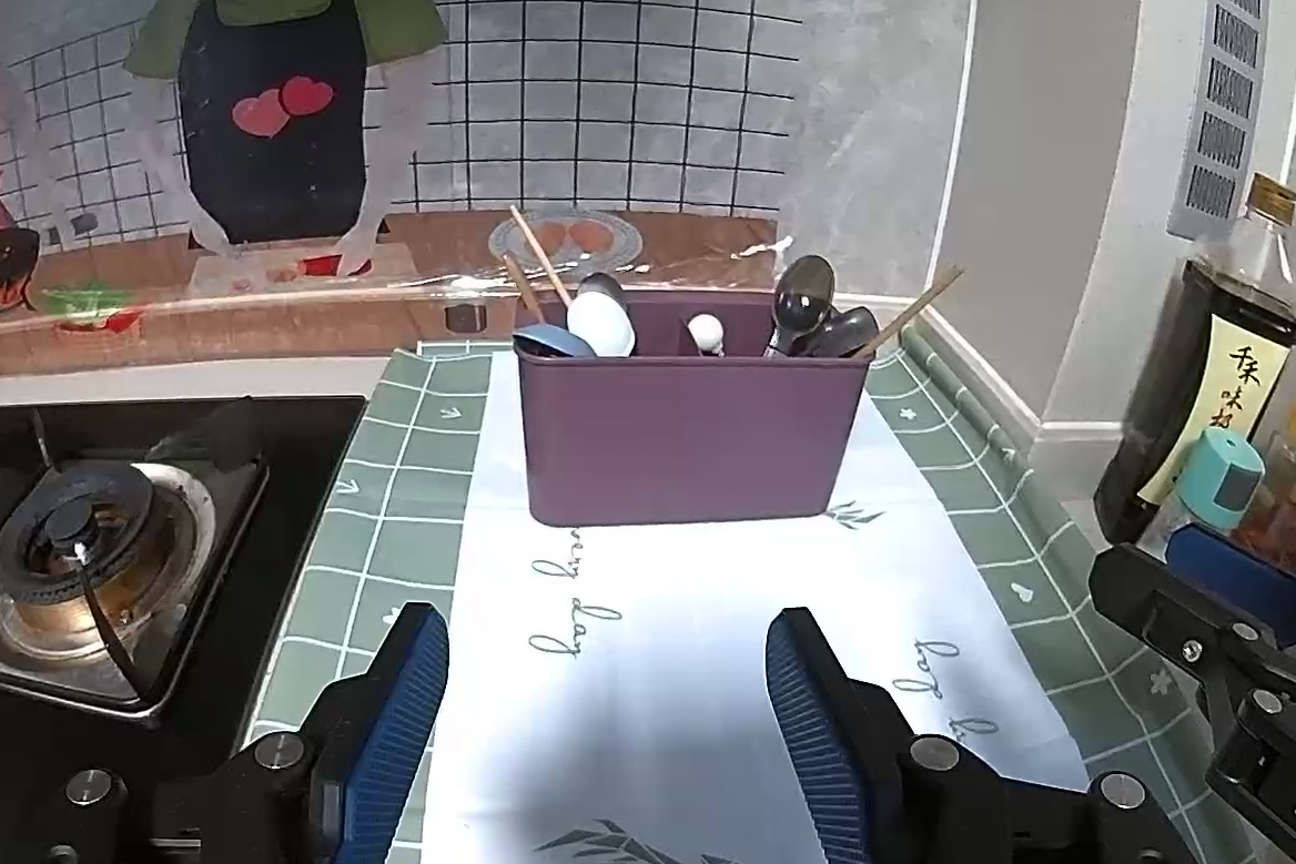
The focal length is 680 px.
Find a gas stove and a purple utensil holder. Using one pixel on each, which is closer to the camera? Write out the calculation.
Gas stove: at (68, 597), depth ≈ 26.6 cm
Purple utensil holder: at (671, 432), depth ≈ 35.0 cm
Compare the depths: 26.6 < 35.0
Answer: gas stove
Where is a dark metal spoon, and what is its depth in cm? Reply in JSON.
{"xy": [808, 286], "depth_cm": 38.2}
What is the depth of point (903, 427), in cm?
48.2
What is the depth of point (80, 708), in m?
0.242
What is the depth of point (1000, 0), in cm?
36.9
